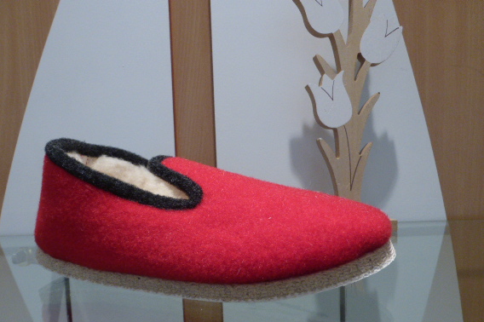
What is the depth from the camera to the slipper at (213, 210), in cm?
26.9
